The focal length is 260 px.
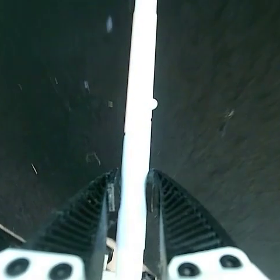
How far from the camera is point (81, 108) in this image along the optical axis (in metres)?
0.21

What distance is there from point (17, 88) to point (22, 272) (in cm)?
15.8

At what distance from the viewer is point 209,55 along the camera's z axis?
7.40 inches

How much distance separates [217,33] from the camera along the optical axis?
0.598ft

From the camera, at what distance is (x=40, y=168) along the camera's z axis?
0.23m

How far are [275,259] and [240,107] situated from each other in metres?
0.16

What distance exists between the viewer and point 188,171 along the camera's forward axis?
0.22m

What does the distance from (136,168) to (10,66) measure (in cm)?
13.0

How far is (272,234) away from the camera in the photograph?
0.805 ft

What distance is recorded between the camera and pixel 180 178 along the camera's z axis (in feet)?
0.75

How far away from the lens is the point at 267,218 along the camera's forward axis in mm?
239

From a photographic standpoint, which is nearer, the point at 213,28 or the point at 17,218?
the point at 213,28

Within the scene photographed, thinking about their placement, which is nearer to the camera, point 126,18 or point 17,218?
point 126,18

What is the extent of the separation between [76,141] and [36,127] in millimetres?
34

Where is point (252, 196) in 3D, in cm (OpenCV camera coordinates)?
(9.7, 4.8, 22.9)

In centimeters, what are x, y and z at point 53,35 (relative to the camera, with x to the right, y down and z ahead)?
(-6.1, -7.4, 18.7)
